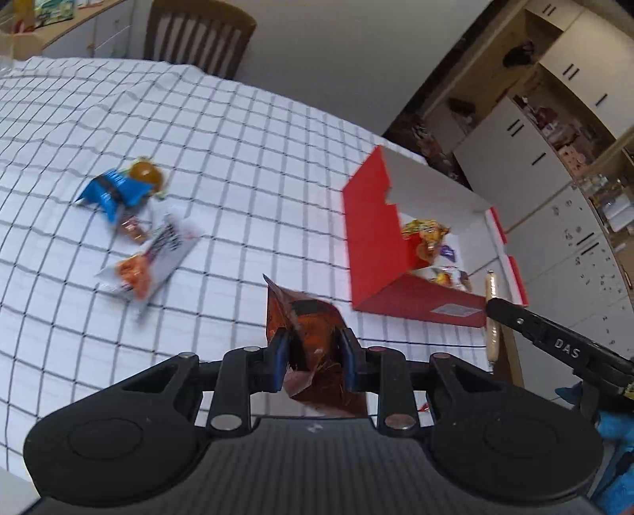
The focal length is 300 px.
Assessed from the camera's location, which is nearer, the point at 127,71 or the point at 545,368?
the point at 127,71

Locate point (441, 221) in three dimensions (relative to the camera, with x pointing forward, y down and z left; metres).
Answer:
(0.519, -0.080, -0.239)

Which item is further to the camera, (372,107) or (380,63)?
(372,107)

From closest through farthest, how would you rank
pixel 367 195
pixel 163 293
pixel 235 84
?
pixel 163 293, pixel 367 195, pixel 235 84

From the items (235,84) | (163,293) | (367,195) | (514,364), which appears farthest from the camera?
(514,364)

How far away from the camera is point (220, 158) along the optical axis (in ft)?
1.26

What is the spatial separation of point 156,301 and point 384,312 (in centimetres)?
26.7

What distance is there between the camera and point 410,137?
248.9 centimetres

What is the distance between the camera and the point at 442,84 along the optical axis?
2.42 m

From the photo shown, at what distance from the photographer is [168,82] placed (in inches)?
16.12

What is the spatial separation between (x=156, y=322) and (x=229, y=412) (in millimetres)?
230

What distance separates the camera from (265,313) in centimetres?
30.8

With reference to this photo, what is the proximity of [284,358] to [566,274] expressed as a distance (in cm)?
197.5

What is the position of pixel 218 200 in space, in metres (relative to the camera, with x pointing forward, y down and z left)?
(0.351, -0.079, 0.119)

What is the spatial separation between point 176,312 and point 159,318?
1.9 centimetres

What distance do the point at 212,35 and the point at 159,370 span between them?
119.3cm

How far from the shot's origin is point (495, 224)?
0.46 m

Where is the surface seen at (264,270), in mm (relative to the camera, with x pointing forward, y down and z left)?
(332, 7, 55)

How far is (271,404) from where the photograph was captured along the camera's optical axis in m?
0.26

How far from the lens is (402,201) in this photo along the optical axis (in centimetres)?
47.7

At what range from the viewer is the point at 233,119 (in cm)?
43.7

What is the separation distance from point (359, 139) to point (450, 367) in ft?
1.87

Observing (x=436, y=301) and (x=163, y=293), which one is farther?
(x=436, y=301)
